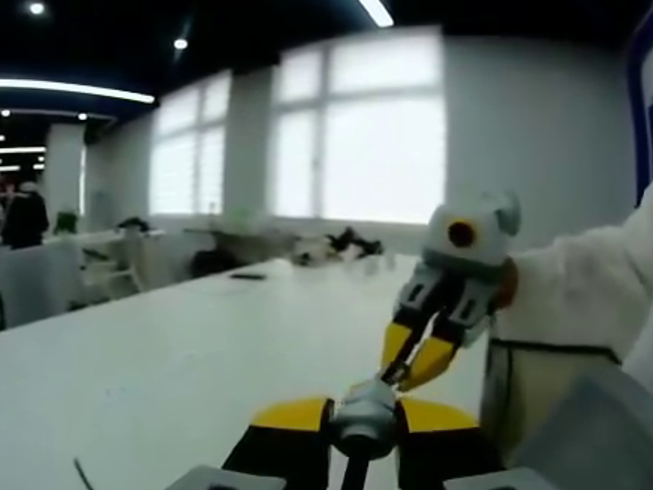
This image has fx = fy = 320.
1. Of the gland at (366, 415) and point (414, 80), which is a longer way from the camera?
I'd go with point (414, 80).
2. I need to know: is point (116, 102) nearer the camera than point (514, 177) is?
No
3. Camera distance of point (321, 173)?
Approximately 2.75 metres.
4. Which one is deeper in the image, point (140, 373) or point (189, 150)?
Point (189, 150) is deeper.
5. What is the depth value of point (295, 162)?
About 2.85 metres.
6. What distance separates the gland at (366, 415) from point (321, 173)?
Straight line: 2.75 metres.
